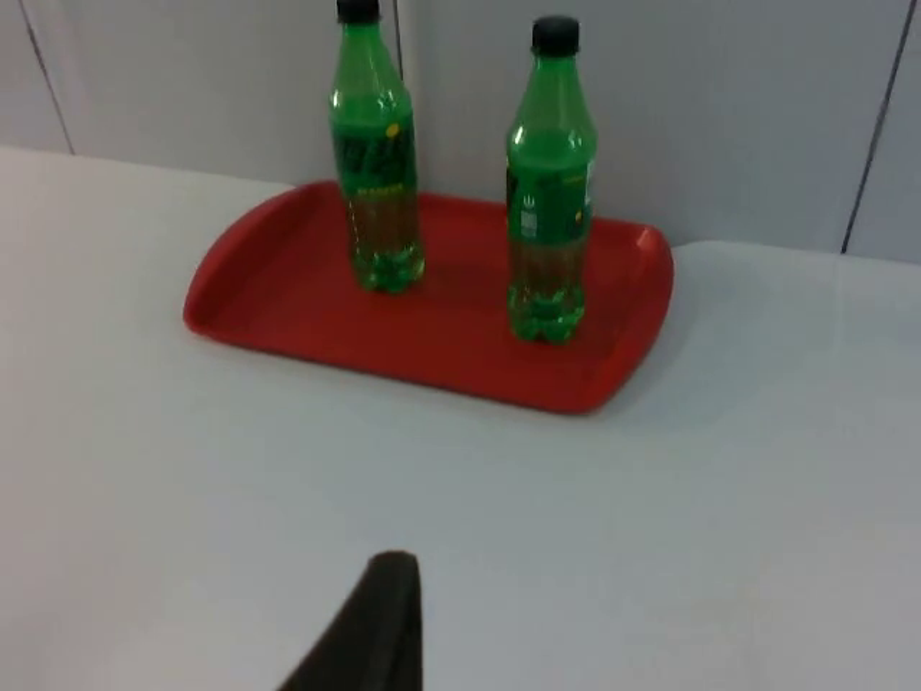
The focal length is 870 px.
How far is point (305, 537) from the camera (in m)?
0.548
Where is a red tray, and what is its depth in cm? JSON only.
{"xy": [274, 288], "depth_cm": 75.6}
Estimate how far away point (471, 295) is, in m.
0.736
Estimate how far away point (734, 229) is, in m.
0.777
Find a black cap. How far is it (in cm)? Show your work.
Pixel: (554, 39)
Edges: (533, 36), (579, 36)
Apparent size = 579 - 533 = 46 px
True size ~ 2.9 cm
Depth = focal length * true size / apparent size = 870 * 2.9 / 46 = 54.8 cm
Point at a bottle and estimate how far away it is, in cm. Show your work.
Pixel: (551, 143)
Edges: (507, 179), (590, 179)
Apparent size = 590 - 507 = 83 px
True size ~ 5.7 cm
Depth = focal length * true size / apparent size = 870 * 5.7 / 83 = 59.7 cm
